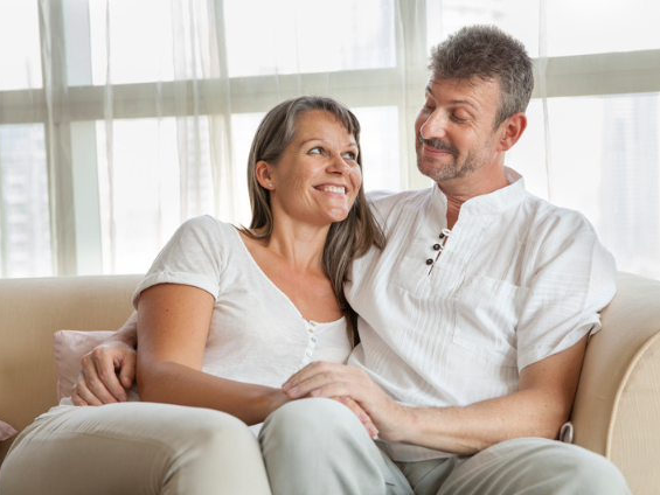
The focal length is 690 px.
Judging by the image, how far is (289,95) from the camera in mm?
2423

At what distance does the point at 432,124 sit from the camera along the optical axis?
1645 mm

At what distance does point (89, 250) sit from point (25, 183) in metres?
0.34

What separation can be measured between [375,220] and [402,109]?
0.71m

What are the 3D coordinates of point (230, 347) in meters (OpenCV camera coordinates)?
(-0.22, 0.22, 1.51)

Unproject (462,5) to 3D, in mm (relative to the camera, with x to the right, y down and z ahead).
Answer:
(441, -809, 2311)

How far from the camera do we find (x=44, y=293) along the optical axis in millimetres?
1891

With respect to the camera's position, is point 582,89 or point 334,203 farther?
point 582,89

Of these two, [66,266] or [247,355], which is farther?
[66,266]

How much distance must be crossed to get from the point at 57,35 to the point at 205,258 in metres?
1.45

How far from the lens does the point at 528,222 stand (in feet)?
5.19

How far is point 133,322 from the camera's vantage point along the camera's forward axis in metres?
1.59

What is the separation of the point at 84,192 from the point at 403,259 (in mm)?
1423

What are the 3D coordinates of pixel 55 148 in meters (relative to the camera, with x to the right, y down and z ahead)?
(-1.01, -0.36, 2.53)

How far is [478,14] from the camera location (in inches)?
90.6

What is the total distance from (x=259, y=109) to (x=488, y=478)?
1611 millimetres

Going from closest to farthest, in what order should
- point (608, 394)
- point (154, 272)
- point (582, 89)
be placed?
point (608, 394)
point (154, 272)
point (582, 89)

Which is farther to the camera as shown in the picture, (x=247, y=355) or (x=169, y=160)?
(x=169, y=160)

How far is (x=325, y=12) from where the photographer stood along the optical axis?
7.80 ft

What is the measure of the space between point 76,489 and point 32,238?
166 centimetres

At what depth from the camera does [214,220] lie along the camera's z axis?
5.32 feet

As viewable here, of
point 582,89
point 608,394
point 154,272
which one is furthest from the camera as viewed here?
point 582,89

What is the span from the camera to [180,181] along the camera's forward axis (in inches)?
96.5
